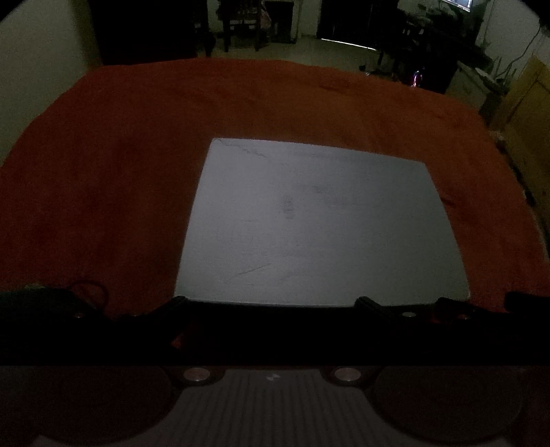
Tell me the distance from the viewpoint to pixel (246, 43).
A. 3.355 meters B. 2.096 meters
B
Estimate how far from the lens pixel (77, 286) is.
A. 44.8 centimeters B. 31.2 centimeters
B
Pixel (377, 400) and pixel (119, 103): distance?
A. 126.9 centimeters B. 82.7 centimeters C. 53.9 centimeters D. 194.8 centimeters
B
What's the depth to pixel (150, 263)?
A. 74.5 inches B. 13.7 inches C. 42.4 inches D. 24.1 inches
B
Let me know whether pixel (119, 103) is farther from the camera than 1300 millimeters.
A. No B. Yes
A
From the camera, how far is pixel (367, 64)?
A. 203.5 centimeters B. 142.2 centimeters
A
